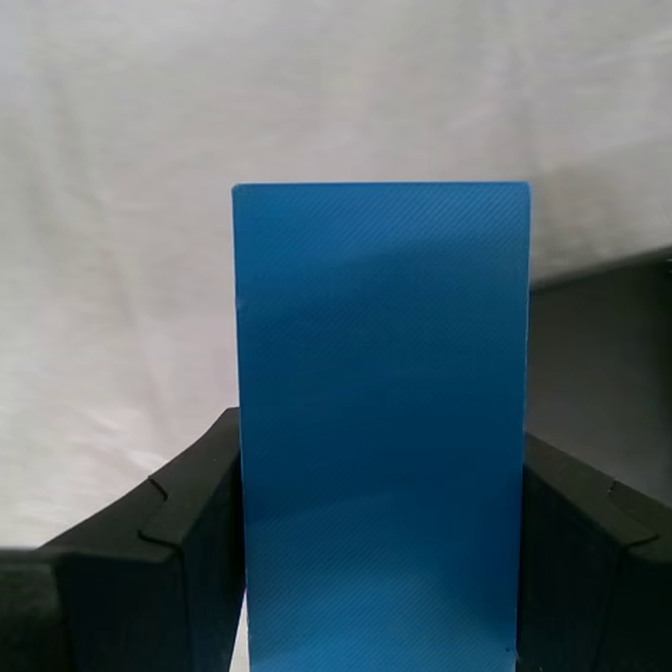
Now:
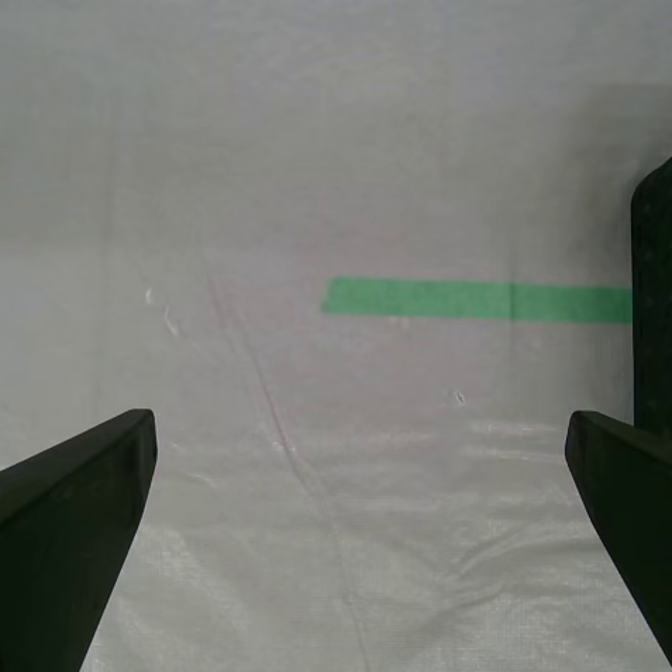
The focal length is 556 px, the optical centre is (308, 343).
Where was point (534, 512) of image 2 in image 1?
out of view
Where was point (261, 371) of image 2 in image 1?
out of view
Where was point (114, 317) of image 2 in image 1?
out of view
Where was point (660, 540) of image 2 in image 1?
on the gripper
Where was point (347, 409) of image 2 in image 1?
out of view
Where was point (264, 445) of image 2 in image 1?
out of view
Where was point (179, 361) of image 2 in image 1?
out of view
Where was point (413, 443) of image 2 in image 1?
out of view
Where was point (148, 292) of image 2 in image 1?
out of view
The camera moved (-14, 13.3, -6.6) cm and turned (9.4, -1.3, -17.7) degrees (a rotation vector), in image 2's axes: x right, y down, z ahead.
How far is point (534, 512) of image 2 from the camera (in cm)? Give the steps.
Match in image 1: out of view, so can't triangulate
Depth ≈ 26.5 cm
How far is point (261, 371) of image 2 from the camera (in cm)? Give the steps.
Match in image 1: out of view, so can't triangulate
Depth ≈ 27.0 cm
